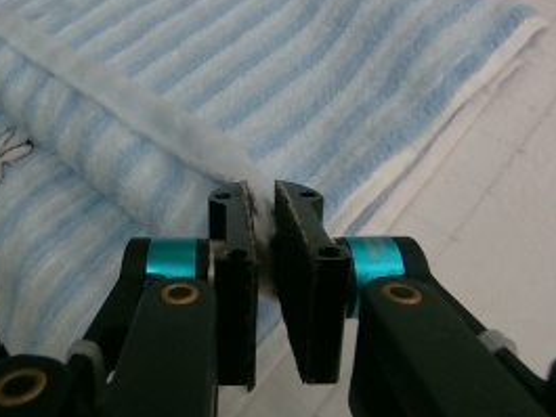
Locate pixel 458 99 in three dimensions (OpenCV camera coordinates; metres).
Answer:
(0.067, -0.041, 0.183)

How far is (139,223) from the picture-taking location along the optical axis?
12.8 centimetres

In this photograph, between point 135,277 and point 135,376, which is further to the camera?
point 135,277

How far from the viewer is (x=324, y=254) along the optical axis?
7.9 cm

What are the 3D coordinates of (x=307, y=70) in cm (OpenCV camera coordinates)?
(1.2, -5.9, 19.8)

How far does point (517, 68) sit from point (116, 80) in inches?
6.35

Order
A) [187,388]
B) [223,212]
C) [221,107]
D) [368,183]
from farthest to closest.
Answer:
[221,107] → [368,183] → [223,212] → [187,388]

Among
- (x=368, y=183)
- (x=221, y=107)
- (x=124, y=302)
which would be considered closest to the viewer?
(x=124, y=302)

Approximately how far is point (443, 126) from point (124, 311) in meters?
0.148

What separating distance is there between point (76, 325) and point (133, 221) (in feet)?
0.115

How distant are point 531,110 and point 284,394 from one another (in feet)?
0.467

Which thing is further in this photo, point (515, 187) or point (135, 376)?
point (515, 187)

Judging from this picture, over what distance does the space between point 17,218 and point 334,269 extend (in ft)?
0.345

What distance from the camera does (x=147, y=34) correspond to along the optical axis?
21.1 cm

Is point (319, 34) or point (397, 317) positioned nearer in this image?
point (397, 317)

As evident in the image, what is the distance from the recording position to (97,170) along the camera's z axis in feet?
0.434

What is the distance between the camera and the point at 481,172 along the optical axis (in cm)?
17.0

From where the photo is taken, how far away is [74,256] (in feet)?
0.395

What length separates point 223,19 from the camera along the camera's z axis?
218mm

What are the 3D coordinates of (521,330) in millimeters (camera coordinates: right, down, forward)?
(67, 34, 138)

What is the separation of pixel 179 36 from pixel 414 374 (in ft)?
0.642

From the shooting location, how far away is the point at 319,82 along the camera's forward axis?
193 mm

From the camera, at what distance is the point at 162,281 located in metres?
0.067
